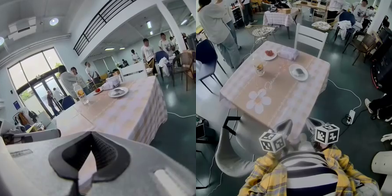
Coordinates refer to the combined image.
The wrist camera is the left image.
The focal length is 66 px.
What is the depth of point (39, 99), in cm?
330.8
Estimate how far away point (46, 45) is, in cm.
309.8
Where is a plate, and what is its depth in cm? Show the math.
Position in the image: (124, 90)
Opposite edges: (108, 94), (128, 89)
Apparent size = √((128 − 108)² + (94 − 89)²) = 21 px
True size ≈ 13.3 cm
Depth = focal length × true size ÷ apparent size = 66 × 13.3 ÷ 21 = 41.8 cm
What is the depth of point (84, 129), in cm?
25.9
